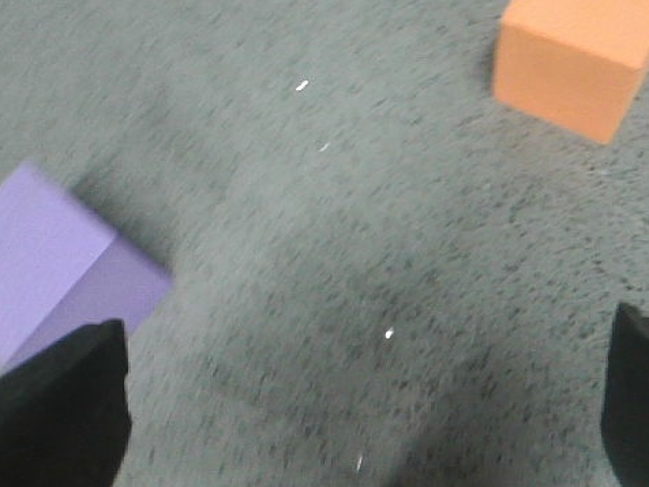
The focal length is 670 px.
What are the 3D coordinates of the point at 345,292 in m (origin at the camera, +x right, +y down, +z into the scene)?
(0.010, 0.023, 0.309)

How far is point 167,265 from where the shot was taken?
33.3 centimetres

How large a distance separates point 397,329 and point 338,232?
2.18 inches

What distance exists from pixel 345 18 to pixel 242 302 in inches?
6.59

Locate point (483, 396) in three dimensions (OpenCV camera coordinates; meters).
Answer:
(0.067, 0.064, 0.281)

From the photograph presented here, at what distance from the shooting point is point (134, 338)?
1.057 feet

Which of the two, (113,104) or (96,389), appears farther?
(113,104)

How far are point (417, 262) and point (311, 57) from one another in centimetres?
13.2

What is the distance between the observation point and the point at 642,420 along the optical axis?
8.8cm

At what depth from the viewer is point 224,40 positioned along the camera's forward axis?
1.239 feet

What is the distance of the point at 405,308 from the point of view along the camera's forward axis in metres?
0.301

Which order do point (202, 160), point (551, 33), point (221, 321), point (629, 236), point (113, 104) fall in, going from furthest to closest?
1. point (113, 104)
2. point (202, 160)
3. point (221, 321)
4. point (629, 236)
5. point (551, 33)

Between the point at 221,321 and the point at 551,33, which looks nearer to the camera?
the point at 551,33

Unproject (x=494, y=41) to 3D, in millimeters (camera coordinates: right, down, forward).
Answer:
(89, -106, 342)

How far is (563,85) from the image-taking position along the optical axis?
0.942ft

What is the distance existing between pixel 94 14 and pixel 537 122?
0.876 feet

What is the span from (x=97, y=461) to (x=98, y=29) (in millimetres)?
361

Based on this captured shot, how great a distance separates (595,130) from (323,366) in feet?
0.542

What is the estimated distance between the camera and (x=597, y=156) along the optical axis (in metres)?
0.308

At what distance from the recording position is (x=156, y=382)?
31.2cm

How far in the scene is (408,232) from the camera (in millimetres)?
314

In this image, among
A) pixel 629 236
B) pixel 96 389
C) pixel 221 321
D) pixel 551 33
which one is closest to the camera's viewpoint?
pixel 96 389

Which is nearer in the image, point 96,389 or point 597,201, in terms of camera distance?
point 96,389
